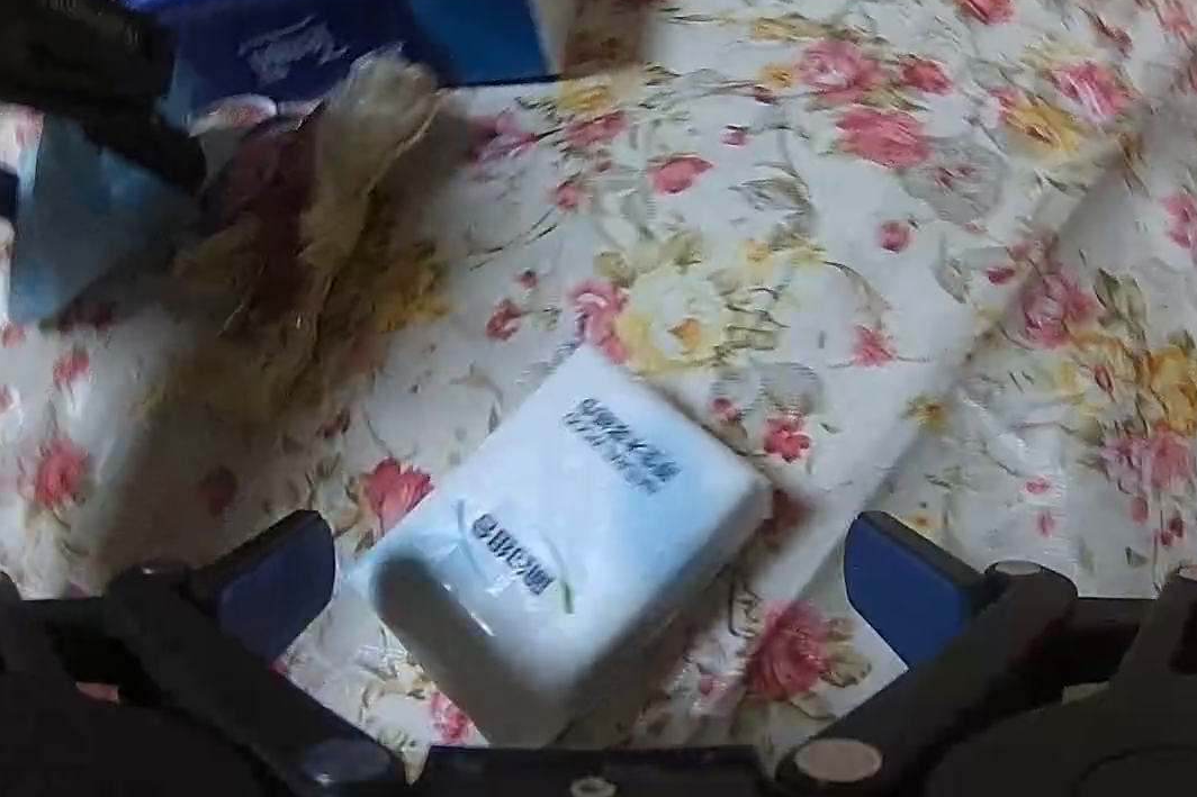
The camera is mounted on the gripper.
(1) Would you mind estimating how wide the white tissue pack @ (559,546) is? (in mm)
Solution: 67
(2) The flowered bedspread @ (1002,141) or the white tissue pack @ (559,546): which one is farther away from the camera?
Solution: flowered bedspread
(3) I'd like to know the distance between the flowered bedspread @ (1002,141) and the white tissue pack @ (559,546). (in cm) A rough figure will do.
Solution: 17
